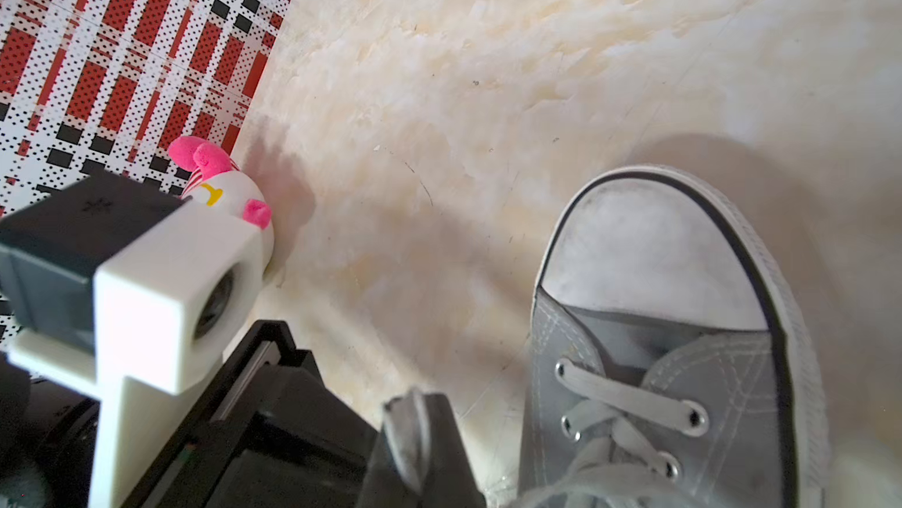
> Judging by the photo, is the grey sneaker @ (675, 458) left of the gripper fingertips or right of them?
right
> Could you work out how the grey sneaker @ (675, 458) must move to reach the pink-and-white plush toy @ (219, 185), in terms of the camera's left/right, up/down and forward/back?
left 26.0cm / up 8.7cm / forward 25.0cm
